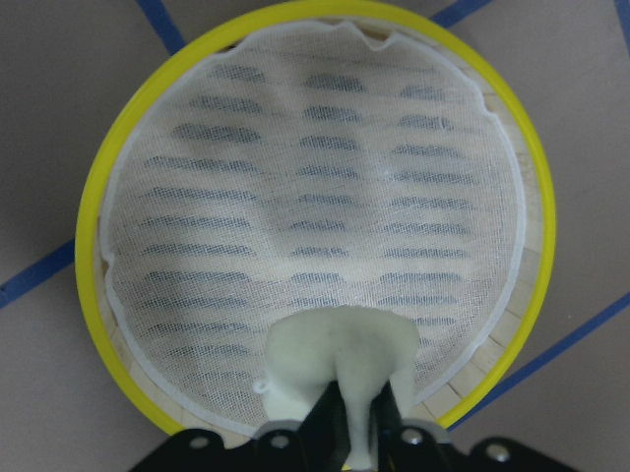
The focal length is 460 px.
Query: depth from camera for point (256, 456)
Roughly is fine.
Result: 0.11 meters.
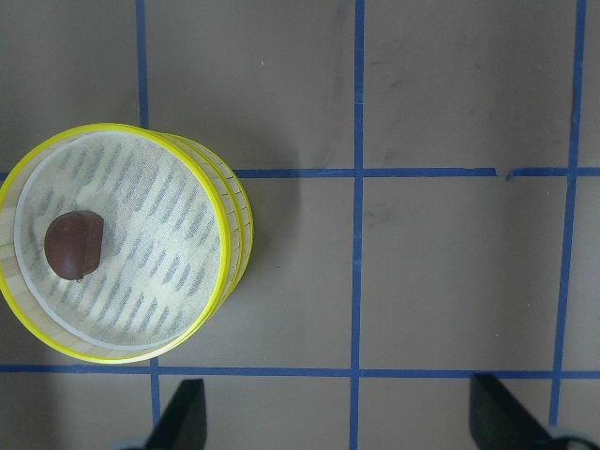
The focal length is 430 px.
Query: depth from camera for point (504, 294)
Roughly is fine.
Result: 0.50 meters.
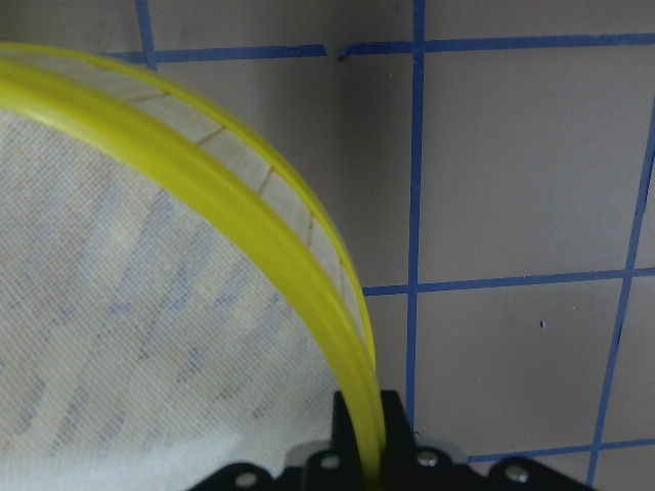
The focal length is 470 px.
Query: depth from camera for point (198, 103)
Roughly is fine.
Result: 0.13 meters.
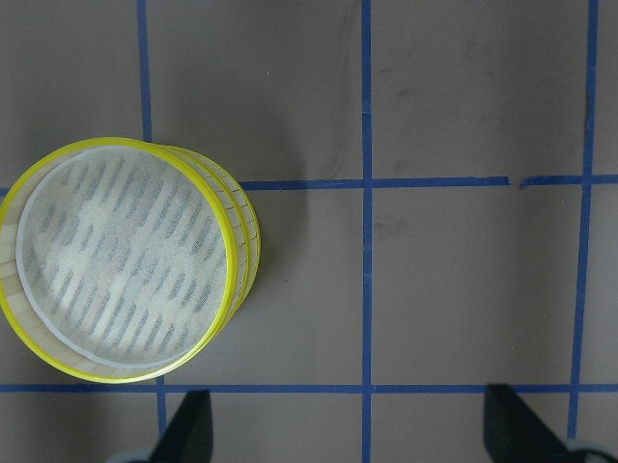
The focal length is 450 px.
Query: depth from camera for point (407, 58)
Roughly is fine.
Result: 0.47 meters.
